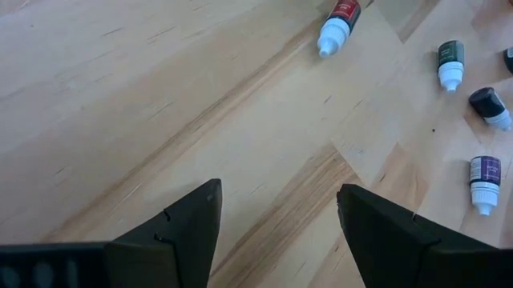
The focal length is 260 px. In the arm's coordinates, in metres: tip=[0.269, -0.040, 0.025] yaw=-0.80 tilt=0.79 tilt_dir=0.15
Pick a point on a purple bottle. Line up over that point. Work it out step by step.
Purple bottle: pixel (483, 183)
Going straight down, the gripper lands at: (255, 195)
Gap right in the picture ≈ 0.193 m
Gap up in the picture ≈ 0.015 m
Picture right, in the arm's axes = (cos(yaw), sin(yaw)) = (cos(-0.80), sin(-0.80)) = (0.697, -0.717)
Picture up, in the arm's axes = (-sin(yaw), cos(yaw)) = (0.717, 0.697)
Move = gap right · picture right + gap up · picture up = 0.193 · (0.697, -0.717) + 0.015 · (0.717, 0.697) = (0.145, -0.128) m
Target = tip + move = (0.269, -0.040) + (0.145, -0.128) = (0.414, -0.168) m
Length of the move = √(0.145² + (-0.128)²) = 0.193 m
Lined up already (within 0.02 m)? 0.193 ≥ 0.02, so no
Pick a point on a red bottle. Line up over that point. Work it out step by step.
Red bottle: pixel (341, 19)
Going straight down, the gripper lands at: (255, 195)
Gap right in the picture ≈ 0.051 m
Gap up in the picture ≈ 0.112 m
Picture right, in the arm's axes = (cos(yaw), sin(yaw)) = (cos(-0.80), sin(-0.80)) = (0.697, -0.717)
Picture up, in the arm's axes = (-sin(yaw), cos(yaw)) = (0.717, 0.697)
Move = gap right · picture right + gap up · picture up = 0.051 · (0.697, -0.717) + 0.112 · (0.717, 0.697) = (0.116, 0.041) m
Target = tip + move = (0.269, -0.040) + (0.116, 0.041) = (0.385, 0.001) m
Length of the move = √(0.116² + 0.041²) = 0.123 m
Lined up already (within 0.02 m)? 0.123 ≥ 0.02, so no
